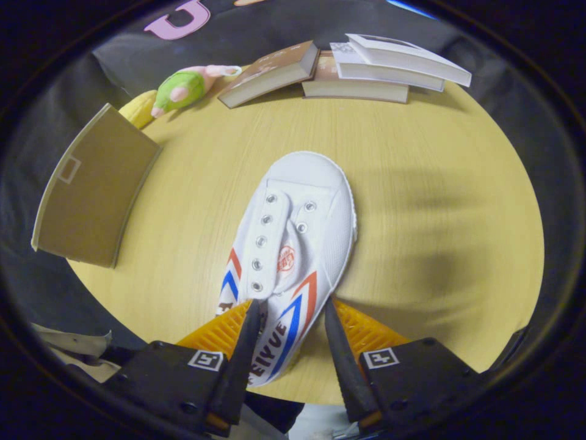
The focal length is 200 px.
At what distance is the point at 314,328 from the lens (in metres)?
0.157

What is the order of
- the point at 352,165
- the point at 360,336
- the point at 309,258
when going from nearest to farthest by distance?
the point at 360,336
the point at 309,258
the point at 352,165

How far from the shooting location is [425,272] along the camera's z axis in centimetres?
14.8

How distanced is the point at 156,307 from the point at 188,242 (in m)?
0.122

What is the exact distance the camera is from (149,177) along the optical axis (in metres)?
0.294

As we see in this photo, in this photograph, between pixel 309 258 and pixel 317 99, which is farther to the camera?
pixel 317 99

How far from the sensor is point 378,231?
6.78 inches

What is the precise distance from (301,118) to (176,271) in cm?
28.6

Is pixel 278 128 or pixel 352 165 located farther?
pixel 278 128

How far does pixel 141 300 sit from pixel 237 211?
0.222m

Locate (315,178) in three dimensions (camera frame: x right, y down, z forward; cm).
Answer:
(1.9, -3.9, 16.1)

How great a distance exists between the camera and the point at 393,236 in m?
0.167

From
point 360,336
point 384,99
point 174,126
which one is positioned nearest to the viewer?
point 360,336

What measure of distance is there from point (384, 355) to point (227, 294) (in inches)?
5.18

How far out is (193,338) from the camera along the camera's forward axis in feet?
0.271

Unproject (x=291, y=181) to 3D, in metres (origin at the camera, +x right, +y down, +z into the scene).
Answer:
(-0.001, -0.038, 0.167)

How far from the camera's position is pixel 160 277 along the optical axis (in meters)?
0.216

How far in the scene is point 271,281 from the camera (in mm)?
140

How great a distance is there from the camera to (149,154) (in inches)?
11.37

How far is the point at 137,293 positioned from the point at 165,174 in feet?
0.743

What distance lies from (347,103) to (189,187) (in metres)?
0.268

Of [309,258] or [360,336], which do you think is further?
[309,258]

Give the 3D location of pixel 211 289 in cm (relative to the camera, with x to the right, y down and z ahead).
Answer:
(-9.0, 8.6, 19.4)
